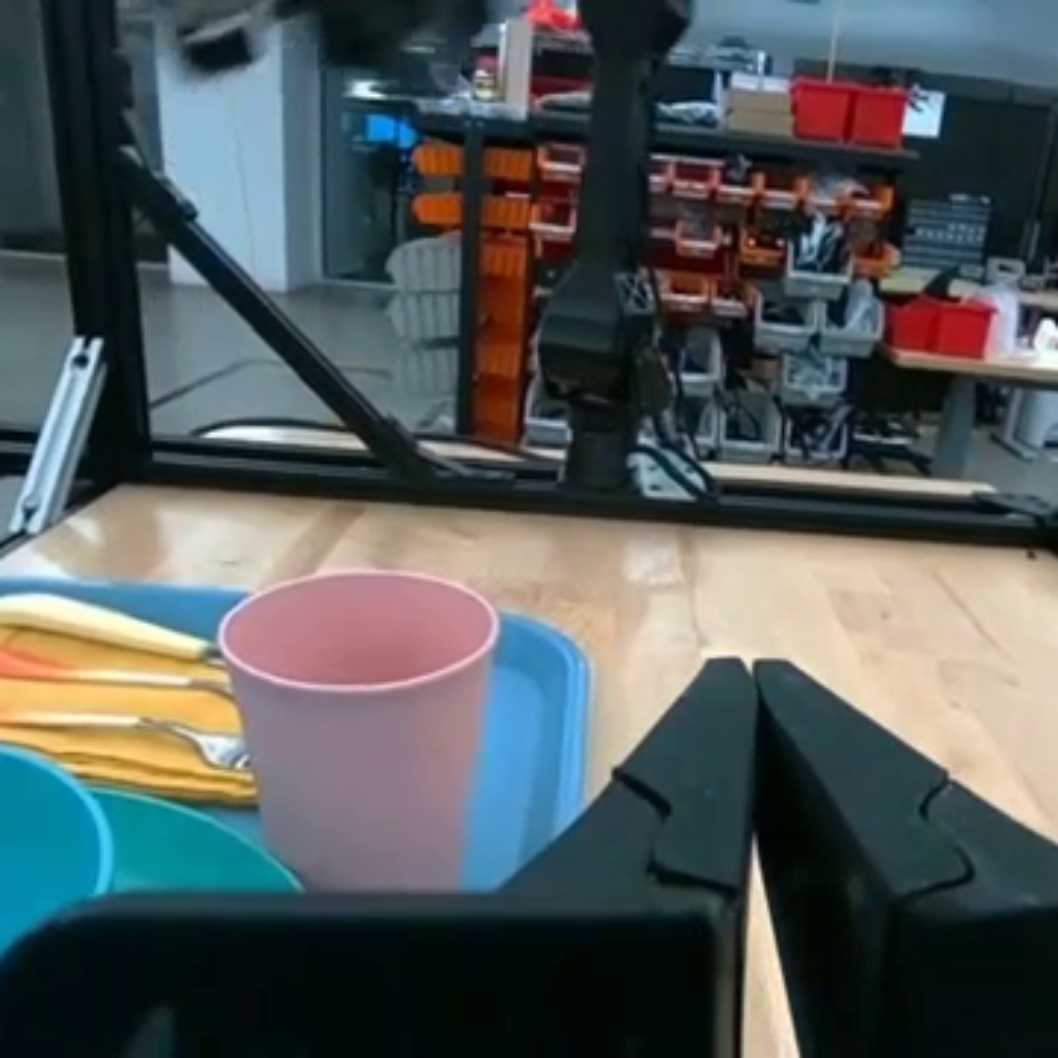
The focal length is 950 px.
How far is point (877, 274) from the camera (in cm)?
207.1
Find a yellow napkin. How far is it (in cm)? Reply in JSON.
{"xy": [148, 762], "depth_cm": 35.8}
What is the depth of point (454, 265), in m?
2.42
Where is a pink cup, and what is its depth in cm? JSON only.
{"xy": [357, 648], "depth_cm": 30.8}
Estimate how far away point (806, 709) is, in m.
0.09
